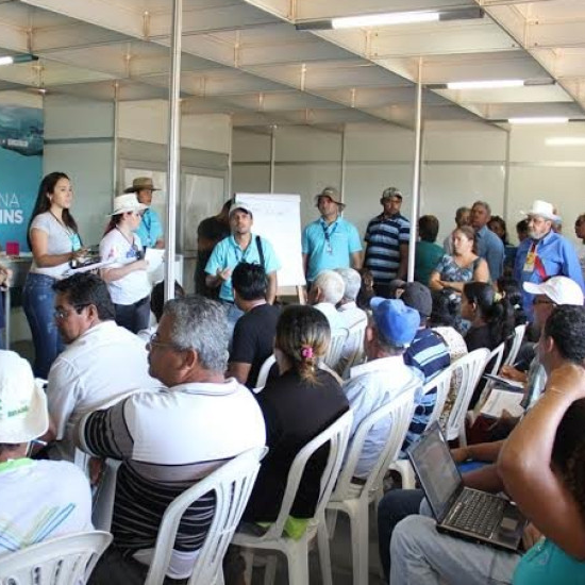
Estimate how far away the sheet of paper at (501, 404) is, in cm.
312.1
